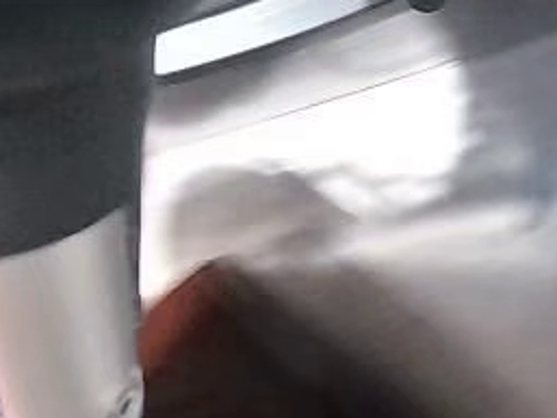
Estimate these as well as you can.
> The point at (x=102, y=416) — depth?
It's about 8.8 centimeters away.
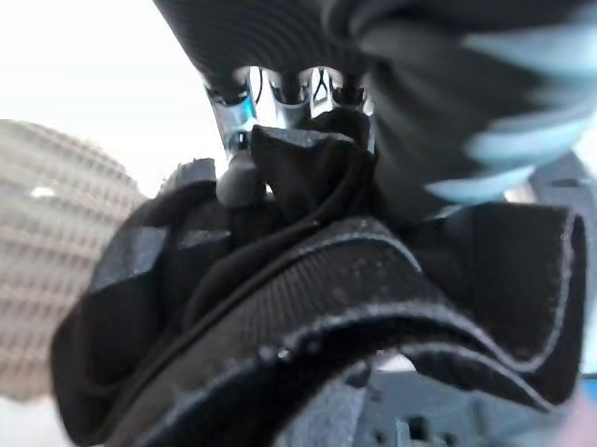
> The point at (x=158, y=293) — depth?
It's about 7.5 centimeters away.
